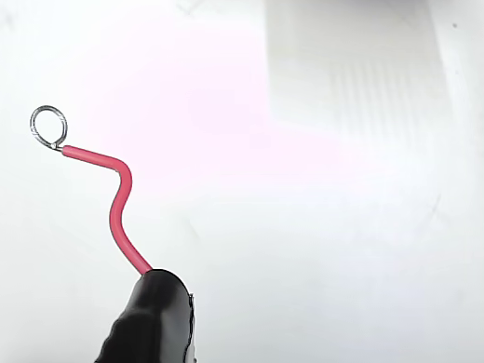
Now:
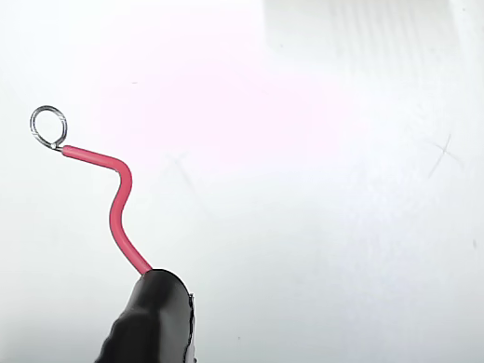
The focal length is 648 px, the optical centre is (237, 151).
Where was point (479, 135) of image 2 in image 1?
[465, 194]
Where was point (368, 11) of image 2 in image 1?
[365, 74]
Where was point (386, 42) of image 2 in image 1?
[381, 104]
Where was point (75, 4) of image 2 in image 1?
[88, 59]
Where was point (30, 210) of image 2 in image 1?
[46, 256]
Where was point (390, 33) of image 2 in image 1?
[385, 96]
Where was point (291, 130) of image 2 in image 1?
[290, 188]
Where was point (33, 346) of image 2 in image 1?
out of view
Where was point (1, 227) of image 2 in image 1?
[18, 270]
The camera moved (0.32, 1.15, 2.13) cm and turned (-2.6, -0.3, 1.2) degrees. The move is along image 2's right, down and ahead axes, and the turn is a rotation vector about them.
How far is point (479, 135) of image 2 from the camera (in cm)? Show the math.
Same point in image 1: (465, 194)
Lens distortion: too large to triangulate
Depth: about 25.9 cm
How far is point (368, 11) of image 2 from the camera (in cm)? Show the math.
Same point in image 1: (365, 74)
Lens distortion: too large to triangulate
Depth: about 29.0 cm
